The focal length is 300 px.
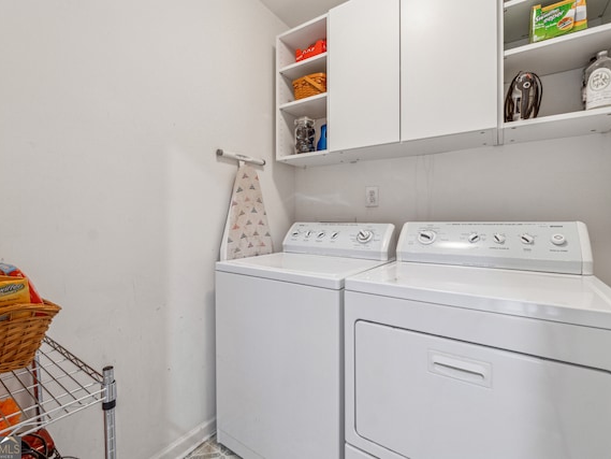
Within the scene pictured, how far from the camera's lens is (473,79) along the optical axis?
129 cm

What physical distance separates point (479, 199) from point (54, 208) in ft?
6.10

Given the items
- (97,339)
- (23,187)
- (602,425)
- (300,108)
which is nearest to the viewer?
(602,425)

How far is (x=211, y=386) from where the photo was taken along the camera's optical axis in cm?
156

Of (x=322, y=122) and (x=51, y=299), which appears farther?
(x=322, y=122)

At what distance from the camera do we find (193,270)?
148cm

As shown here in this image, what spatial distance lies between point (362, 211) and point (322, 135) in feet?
1.75

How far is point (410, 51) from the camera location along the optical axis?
1.42 meters

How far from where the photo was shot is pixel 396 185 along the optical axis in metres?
1.81

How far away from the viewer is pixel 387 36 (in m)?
1.48

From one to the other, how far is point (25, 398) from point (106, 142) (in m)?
0.92

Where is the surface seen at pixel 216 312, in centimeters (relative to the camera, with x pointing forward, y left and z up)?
(144, 43, -40)

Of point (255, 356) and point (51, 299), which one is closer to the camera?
point (51, 299)

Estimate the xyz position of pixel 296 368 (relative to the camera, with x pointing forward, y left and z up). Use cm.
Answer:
(117, 4, -54)

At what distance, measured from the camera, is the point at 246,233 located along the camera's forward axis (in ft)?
5.62

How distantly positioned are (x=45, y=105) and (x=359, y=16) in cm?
144

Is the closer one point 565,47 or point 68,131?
point 68,131

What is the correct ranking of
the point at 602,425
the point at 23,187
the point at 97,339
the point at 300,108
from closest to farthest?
1. the point at 602,425
2. the point at 23,187
3. the point at 97,339
4. the point at 300,108

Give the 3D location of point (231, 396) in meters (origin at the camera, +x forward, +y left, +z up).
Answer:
(1.40, 0.35, -0.78)

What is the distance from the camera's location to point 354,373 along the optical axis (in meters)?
1.06

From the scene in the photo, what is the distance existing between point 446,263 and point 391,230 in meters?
0.31

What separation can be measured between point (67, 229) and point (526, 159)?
77.9 inches

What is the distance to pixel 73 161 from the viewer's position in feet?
3.45
